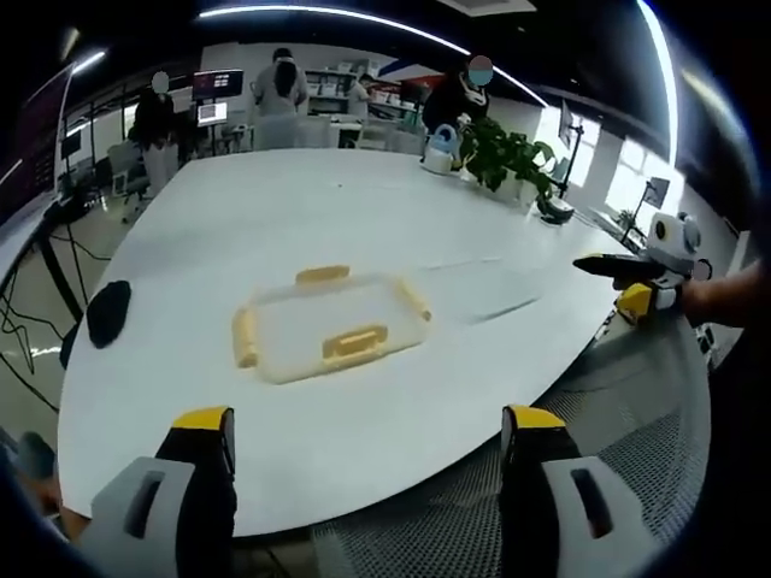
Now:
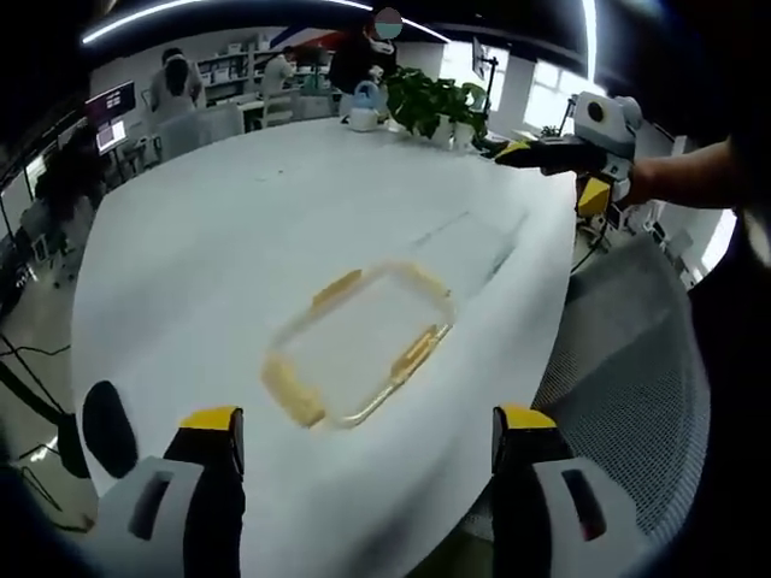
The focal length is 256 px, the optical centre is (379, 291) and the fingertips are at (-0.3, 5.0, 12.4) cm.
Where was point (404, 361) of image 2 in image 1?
[337, 345]
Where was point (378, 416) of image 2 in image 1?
[301, 386]
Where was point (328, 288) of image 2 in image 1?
[310, 271]
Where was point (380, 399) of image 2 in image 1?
[308, 374]
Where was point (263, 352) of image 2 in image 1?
[242, 304]
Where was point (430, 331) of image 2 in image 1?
[377, 331]
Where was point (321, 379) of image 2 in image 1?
[272, 339]
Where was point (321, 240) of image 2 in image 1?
[340, 243]
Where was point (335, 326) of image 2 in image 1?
[308, 306]
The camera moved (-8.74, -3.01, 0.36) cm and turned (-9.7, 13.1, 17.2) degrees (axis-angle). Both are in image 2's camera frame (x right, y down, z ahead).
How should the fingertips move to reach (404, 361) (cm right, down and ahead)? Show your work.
In image 1: (337, 345)
Lens distortion: small
Without the rotation = (337, 345) rotated by (9.7, -13.1, -17.2) degrees = (289, 322)
Shift in x = 289 − 404 = -115 px
Pixels from centre = 289 − 379 = -90 px
Depth = (focal length × move right − pixels from centre × move ahead) ÷ shift = (256 × (-8.74) − (-90) × 0.36) ÷ (-115) = (-2237.44 − (-32.4)) ÷ (-115) = -2205.04 ÷ (-115) = 19.2 cm
Right of the camera ≈ 1.9 cm
Down from the camera ≈ 5.5 cm
From the fingertips = (right, down, depth) − fingertips = (1.9, 5.5, 19.2) − (-0.3, 5.0, 12.4) = (2.2, 0.5, 6.8) cm
Between the fingers? no
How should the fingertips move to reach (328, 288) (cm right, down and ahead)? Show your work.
In image 1: (310, 271)
Lens distortion: small
Without the rotation = (310, 271) rotated by (9.7, -13.1, -17.2) degrees = (230, 256)
Shift in x = 230 − 328 = -98 px
Pixels from centre = 230 − 379 = -149 px
Depth = (focal length × move right − pixels from centre × move ahead) ÷ shift = (256 × (-8.74) − (-149) × 0.36) ÷ (-98) = (-2237.44 − (-53.64)) ÷ (-98) = -2183.8 ÷ (-98) = 22.3 cm
Right of the camera = (x − centre x) × depth ÷ focal length = (328 − 379) × 22.3 ÷ 256 = -4.4 cm
Down from the camera = (y − centre y) × depth ÷ focal length = (288 − 291) × 22.3 ÷ 256 = -0.3 cm
From the fingertips = (right, down, depth) − fingertips = (-4.4, -0.3, 22.3) − (-0.3, 5.0, 12.4) = (-4.1, -5.3, 9.9) cm
Between the fingers? no
